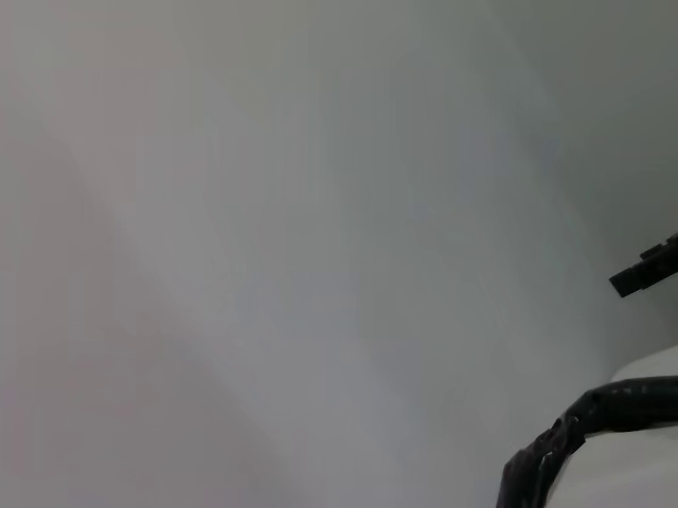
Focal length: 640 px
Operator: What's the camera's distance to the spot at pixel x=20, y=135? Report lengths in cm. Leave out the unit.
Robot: 36.0
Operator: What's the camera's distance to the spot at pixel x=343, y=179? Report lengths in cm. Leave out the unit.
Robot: 50.5
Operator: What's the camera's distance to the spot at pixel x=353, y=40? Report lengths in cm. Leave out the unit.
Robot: 57.6
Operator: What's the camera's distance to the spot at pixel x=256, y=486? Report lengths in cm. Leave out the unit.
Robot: 36.1
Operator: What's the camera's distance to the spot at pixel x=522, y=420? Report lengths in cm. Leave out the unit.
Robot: 52.4
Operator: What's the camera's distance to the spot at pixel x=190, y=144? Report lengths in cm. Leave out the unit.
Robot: 42.6
